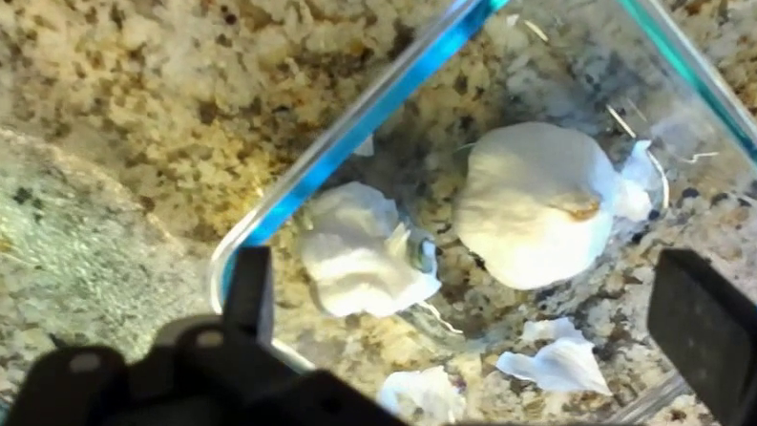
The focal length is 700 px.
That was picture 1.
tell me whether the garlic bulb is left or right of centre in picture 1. right
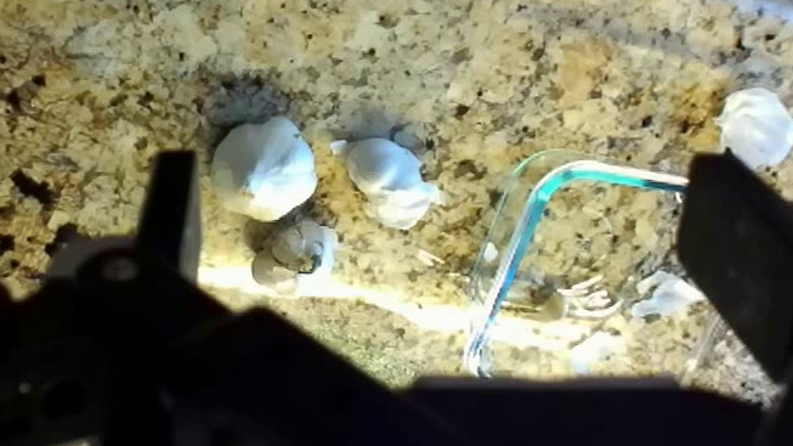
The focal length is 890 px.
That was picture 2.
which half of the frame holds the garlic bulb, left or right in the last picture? left
